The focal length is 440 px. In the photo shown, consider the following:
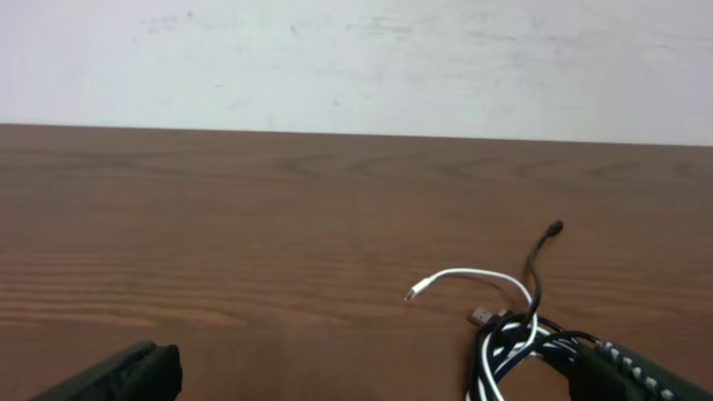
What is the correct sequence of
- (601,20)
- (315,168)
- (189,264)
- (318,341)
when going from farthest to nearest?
(601,20) > (315,168) > (189,264) > (318,341)

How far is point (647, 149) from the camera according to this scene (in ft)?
1.973

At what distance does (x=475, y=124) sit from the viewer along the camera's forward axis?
623 mm

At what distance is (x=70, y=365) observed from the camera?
0.908 feet

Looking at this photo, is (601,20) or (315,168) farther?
(601,20)

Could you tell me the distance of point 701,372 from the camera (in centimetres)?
28.2

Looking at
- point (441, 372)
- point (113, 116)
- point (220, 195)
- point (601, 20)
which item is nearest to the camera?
point (441, 372)

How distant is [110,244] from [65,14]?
0.334 metres

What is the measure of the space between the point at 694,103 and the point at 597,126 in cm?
14.5

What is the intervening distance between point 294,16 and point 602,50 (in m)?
0.410

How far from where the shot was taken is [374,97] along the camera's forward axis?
600 millimetres

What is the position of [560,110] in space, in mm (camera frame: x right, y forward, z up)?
(295, 615, 129)

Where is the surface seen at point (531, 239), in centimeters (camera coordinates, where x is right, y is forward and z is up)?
(16.8, 40.8, -3.7)

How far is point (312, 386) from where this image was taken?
0.268 meters

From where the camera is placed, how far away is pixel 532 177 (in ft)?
1.689

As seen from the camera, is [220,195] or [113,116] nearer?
[220,195]

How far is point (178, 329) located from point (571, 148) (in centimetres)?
53.8

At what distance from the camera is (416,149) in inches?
22.37

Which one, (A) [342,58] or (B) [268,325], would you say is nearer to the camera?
(B) [268,325]

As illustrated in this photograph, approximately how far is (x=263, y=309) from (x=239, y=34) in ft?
1.238

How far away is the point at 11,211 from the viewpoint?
0.416m

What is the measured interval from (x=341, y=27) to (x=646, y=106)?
453mm

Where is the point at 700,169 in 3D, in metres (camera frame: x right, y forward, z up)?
(0.457, 0.553, 0.041)
